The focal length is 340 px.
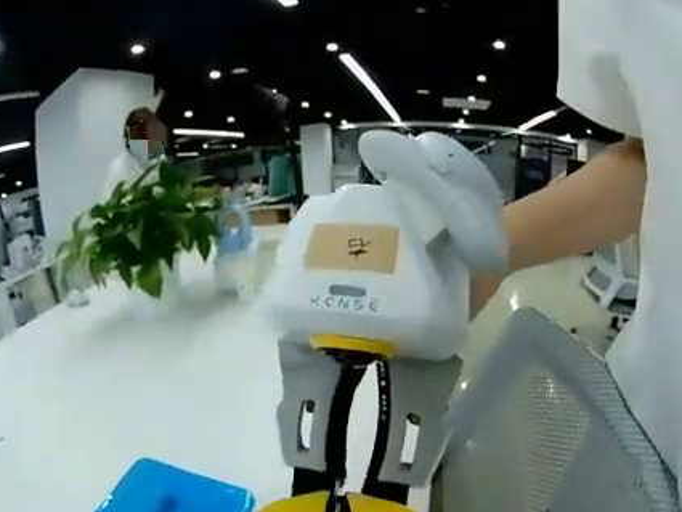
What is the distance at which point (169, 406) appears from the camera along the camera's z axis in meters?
0.371

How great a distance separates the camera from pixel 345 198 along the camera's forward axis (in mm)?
101

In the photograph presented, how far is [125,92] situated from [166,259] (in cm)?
300.2

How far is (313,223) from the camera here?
99mm

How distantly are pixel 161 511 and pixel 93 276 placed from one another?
1.893 ft

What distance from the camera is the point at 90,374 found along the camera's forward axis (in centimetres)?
44.3

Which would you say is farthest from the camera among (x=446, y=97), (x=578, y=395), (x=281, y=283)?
(x=446, y=97)

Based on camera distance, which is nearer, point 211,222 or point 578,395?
point 578,395

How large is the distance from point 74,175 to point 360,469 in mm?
3137

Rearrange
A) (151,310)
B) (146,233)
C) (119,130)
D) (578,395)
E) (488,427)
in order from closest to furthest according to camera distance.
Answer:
(578,395) < (488,427) < (146,233) < (151,310) < (119,130)

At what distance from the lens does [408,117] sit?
5.104m

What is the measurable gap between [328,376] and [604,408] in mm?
188

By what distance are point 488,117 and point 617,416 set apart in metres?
5.424

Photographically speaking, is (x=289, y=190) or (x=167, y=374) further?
(x=289, y=190)

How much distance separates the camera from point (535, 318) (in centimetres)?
26.0

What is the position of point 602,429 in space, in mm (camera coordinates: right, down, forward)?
(176, 102, 152)

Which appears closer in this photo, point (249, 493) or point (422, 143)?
point (422, 143)

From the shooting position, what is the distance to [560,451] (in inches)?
7.03

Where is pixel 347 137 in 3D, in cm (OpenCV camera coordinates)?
(10.8, -202.0, 547.4)

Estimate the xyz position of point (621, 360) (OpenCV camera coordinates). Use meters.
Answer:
(0.186, 0.056, 0.158)

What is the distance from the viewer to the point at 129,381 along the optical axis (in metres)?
0.428

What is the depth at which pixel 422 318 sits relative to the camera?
0.275ft

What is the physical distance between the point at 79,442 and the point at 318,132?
561.8cm
